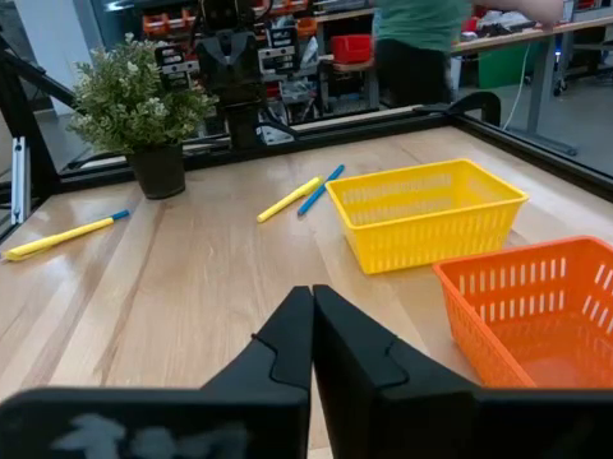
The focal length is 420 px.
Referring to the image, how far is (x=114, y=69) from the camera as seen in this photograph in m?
0.507

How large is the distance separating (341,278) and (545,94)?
126.60 inches

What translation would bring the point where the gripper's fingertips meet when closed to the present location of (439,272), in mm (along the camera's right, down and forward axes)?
(85, 9, 166)

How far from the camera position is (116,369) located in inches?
11.90

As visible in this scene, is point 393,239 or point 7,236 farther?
point 7,236

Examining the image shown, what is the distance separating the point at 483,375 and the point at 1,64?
740mm

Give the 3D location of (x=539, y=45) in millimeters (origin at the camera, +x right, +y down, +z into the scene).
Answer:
(1513, -1206, 2815)

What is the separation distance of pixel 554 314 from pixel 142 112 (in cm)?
48.0

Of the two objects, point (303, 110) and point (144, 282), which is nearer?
point (144, 282)

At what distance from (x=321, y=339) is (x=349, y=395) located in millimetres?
16

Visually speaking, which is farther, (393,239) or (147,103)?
(147,103)

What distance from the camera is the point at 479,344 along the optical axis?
249 mm

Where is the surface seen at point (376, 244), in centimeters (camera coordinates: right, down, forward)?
(5.8, 1.2, 35.5)

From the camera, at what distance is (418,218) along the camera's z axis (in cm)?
34.3

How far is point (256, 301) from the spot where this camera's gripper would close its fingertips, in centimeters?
25.9

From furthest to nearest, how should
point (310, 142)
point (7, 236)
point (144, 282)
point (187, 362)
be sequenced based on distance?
point (310, 142), point (7, 236), point (144, 282), point (187, 362)

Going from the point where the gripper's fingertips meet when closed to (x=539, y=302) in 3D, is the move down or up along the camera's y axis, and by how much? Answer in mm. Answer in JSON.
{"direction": "down", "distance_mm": 33}

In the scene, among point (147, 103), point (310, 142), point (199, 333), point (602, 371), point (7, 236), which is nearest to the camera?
point (602, 371)

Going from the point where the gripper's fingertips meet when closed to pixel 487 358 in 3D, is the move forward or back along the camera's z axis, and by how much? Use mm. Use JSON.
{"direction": "forward", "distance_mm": 133}

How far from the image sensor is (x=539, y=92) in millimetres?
2954

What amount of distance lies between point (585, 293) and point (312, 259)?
0.717 feet

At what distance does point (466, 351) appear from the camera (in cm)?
27.6

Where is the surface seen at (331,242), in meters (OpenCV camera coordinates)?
(0.025, 0.014, 0.437)

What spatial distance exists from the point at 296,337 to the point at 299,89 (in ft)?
7.862

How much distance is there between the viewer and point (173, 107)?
53.0cm

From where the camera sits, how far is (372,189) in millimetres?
427

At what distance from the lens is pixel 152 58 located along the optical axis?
0.520m
